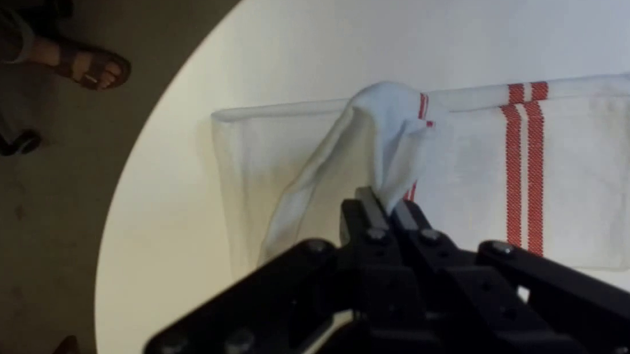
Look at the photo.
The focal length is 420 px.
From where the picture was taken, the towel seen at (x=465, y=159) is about 31.7 cm away.
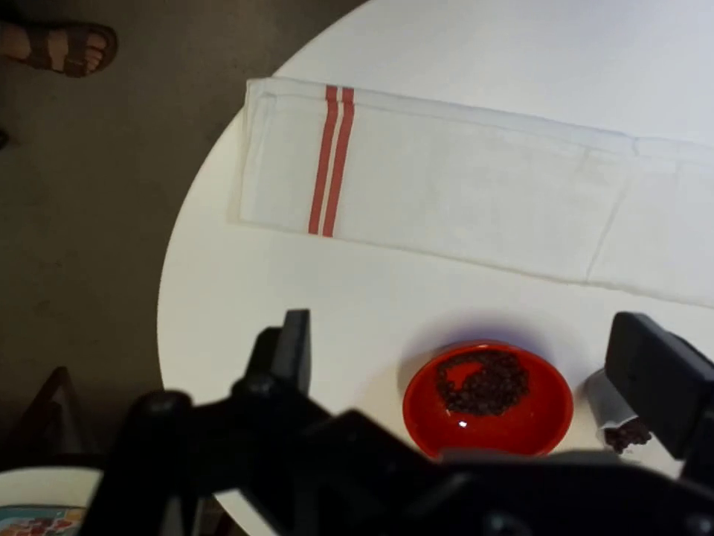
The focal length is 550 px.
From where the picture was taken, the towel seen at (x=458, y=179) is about 49.6 cm away.
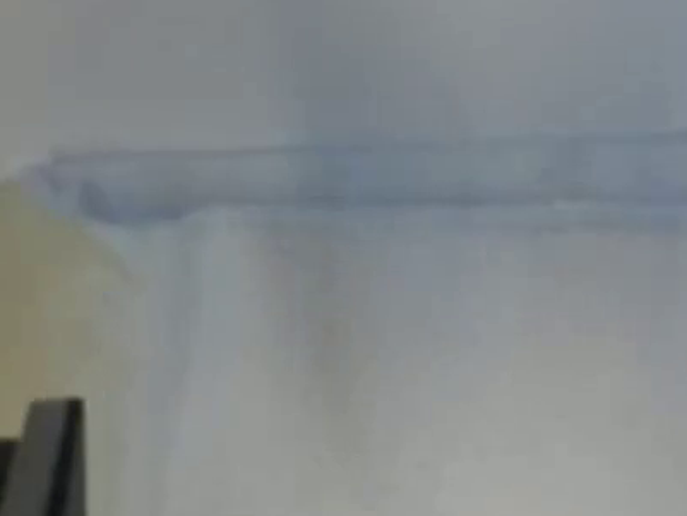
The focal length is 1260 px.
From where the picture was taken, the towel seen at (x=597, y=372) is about 25.4 cm away.
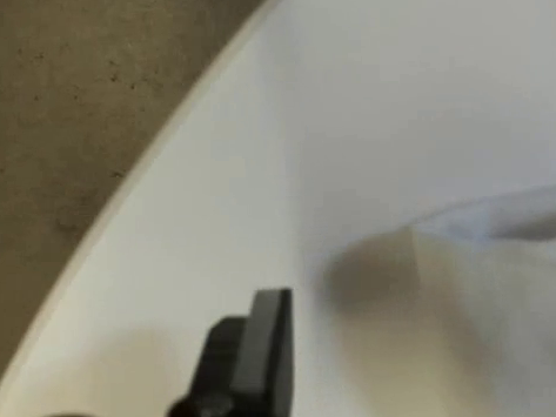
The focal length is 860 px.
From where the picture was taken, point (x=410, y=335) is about 18.6 cm away.
